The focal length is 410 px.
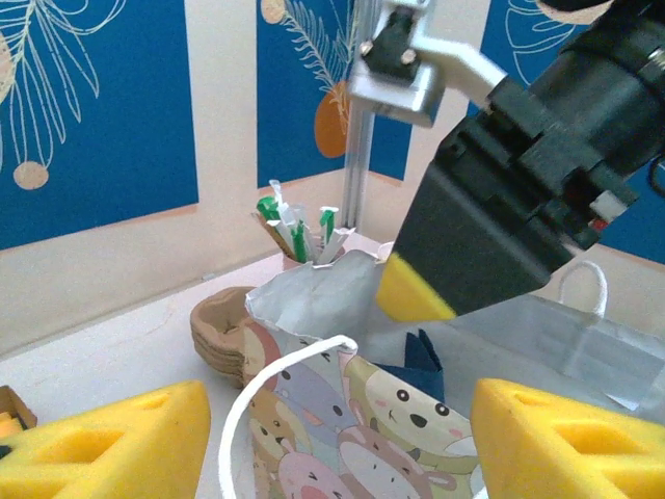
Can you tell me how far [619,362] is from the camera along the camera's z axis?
0.228 metres

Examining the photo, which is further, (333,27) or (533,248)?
(333,27)

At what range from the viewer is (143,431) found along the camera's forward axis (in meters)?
0.068

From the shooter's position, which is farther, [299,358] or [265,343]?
[265,343]

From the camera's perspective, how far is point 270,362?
22.5cm

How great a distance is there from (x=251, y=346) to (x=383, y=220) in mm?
763

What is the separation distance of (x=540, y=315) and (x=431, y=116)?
14.4cm

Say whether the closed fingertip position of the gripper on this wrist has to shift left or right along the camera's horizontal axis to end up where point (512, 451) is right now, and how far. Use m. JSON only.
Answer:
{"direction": "right", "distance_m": 0.031}

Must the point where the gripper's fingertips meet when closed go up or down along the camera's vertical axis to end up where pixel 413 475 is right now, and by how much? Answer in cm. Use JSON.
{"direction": "down", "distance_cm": 6.4}

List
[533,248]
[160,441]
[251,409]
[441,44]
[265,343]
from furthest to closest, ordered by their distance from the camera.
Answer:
1. [251,409]
2. [265,343]
3. [441,44]
4. [533,248]
5. [160,441]

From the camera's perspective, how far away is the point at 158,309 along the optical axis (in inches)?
24.98

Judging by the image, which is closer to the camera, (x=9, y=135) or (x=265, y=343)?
(x=265, y=343)

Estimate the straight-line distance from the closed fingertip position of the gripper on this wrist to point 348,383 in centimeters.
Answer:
9.7

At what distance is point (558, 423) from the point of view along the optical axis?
69 mm

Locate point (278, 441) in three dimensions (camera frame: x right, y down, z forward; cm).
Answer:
(-3.2, 11.4, 24.0)

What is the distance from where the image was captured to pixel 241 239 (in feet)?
2.629

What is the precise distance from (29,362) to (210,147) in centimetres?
39.8

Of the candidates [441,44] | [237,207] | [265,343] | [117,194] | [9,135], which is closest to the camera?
[441,44]

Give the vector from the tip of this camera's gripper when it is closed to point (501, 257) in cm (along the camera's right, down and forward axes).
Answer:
(5.9, -3.2, 5.3)

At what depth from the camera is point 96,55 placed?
512mm

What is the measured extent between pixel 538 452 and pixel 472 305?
0.297 ft

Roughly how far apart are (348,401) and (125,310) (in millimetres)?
571

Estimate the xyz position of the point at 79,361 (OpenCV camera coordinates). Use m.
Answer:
(-0.328, 0.145, 0.524)

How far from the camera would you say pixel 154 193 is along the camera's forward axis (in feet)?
2.084

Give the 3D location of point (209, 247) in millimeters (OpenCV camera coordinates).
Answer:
(-227, -2, 751)

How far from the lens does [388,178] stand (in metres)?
0.928

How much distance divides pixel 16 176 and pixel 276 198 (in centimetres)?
32.3
